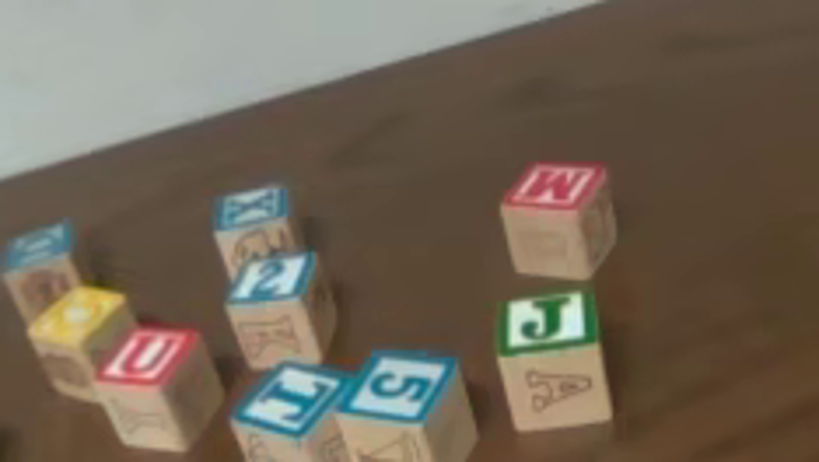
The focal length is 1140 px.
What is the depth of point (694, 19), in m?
0.56
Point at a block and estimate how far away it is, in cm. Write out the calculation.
Pixel: (561, 225)
Opposite edges: (505, 222), (614, 222)
Apparent size = 614 − 505 = 109 px
True size ≈ 3.9 cm
Depth = focal length × true size ÷ apparent size = 1140 × 3.9 ÷ 109 = 40.8 cm
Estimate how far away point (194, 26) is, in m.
0.60
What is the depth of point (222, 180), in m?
0.56
